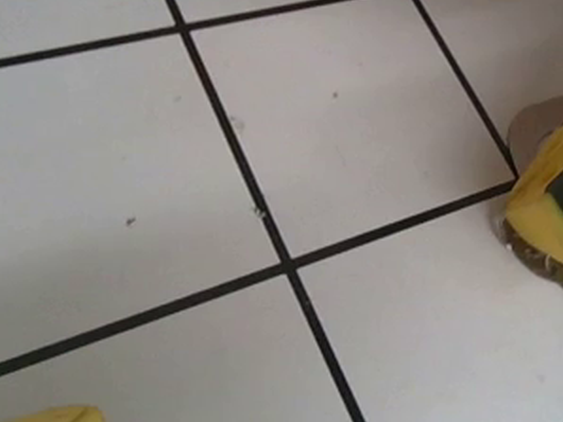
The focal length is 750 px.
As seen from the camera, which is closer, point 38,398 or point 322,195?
point 38,398

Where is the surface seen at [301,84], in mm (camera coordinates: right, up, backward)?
(8, 48, -282)

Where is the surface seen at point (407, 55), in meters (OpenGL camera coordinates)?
(0.051, 0.063, -0.297)

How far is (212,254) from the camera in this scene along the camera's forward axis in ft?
0.809

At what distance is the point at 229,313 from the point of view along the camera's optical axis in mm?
239

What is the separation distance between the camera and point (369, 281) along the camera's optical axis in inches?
9.91

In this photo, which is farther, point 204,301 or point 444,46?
point 444,46

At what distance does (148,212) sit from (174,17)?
81 mm

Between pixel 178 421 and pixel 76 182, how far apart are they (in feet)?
0.269

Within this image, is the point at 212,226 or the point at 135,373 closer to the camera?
the point at 135,373

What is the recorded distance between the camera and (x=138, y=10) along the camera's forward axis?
28.3cm

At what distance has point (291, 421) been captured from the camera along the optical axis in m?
0.228

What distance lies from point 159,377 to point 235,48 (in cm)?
12.4

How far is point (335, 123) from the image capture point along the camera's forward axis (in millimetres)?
277

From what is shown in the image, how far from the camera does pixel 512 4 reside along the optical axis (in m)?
0.321

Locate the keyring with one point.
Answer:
(548, 260)

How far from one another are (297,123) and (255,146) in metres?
0.019

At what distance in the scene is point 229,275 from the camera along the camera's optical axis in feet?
0.803
